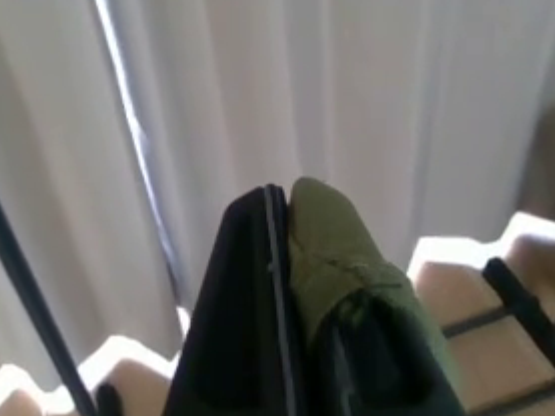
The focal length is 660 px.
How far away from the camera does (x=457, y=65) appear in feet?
2.98

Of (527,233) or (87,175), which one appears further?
(527,233)

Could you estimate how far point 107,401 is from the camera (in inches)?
42.41

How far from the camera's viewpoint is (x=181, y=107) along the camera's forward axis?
817mm

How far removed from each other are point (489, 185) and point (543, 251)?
240mm

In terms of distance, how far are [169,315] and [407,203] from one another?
0.43 meters

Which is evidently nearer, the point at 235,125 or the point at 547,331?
the point at 235,125

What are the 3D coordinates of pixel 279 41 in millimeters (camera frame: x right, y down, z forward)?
(0, -205, 812)

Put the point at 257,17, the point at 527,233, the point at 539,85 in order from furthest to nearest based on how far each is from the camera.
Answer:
the point at 527,233 > the point at 539,85 > the point at 257,17

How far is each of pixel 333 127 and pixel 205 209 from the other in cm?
21.5

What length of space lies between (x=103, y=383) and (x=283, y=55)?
0.65 m

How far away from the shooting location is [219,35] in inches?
30.38

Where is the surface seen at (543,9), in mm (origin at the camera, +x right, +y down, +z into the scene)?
(348, -262, 894)

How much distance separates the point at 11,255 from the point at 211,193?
1.273 feet

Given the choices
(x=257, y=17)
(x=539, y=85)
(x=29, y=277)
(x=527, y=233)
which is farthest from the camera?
(x=527, y=233)

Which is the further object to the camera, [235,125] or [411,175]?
[411,175]

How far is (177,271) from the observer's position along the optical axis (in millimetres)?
1016

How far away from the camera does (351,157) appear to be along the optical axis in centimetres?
96.9

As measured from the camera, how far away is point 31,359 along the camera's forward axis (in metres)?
1.03

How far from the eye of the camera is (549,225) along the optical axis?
123.0 centimetres

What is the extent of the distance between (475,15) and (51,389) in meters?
0.89

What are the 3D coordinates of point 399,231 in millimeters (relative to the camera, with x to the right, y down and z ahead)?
(202, 38, 1116)

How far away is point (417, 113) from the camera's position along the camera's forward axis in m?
0.95
